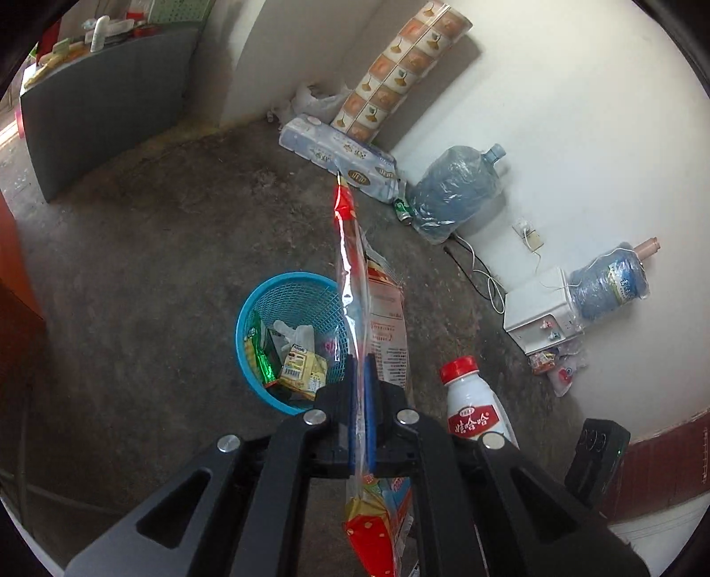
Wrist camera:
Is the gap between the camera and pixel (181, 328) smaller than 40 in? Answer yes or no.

yes

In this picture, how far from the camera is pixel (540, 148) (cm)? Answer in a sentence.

Relative to the camera, pixel (540, 148) sits at a depth of 80.5 cm.

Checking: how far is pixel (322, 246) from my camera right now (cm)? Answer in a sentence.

Pixel (322, 246) appears at a camera distance of 80.1 cm.

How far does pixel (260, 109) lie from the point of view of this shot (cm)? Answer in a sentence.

From where the picture was taken, pixel (260, 109) is about 86.1 cm away.

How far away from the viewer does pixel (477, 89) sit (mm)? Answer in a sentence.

From the viewpoint of this photo, pixel (477, 89) is 771 mm away.

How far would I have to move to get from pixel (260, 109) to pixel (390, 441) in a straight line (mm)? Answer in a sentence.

Pixel (390, 441) lies at a distance from pixel (260, 109) of about 1199 mm.

